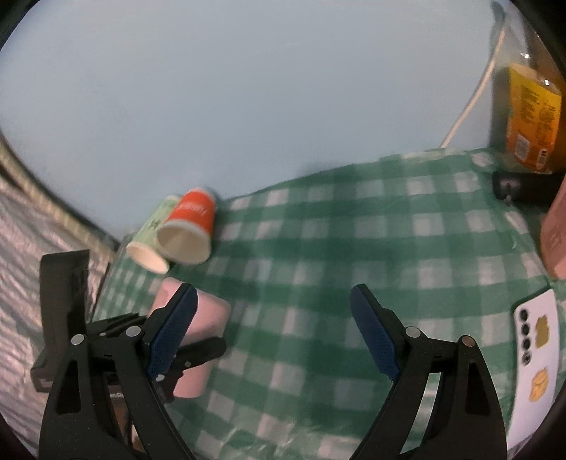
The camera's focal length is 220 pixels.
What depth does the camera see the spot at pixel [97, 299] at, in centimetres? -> Depth: 55.9 cm.
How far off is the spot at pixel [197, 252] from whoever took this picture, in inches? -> I'd say 13.1 in.
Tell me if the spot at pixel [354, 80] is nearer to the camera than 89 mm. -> no
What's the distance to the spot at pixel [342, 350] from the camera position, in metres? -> The camera is 0.174 m from the spot at pixel [342, 350].
